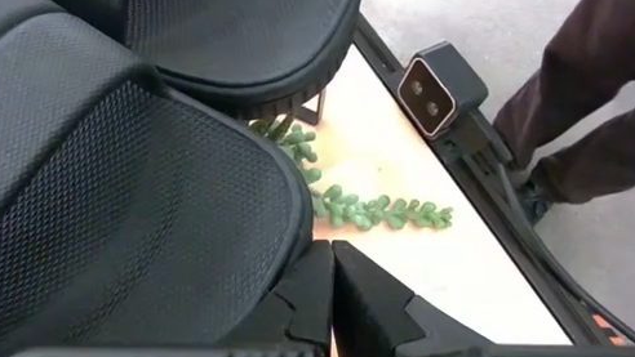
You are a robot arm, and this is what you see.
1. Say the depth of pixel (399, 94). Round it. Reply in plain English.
Estimated at 31 cm.
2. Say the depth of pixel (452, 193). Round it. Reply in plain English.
Estimated at 29 cm.
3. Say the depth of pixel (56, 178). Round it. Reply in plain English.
Estimated at 9 cm.
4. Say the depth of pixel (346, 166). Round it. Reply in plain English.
Estimated at 30 cm.
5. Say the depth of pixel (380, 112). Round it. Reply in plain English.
Estimated at 32 cm.
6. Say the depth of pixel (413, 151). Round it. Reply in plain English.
Estimated at 31 cm.
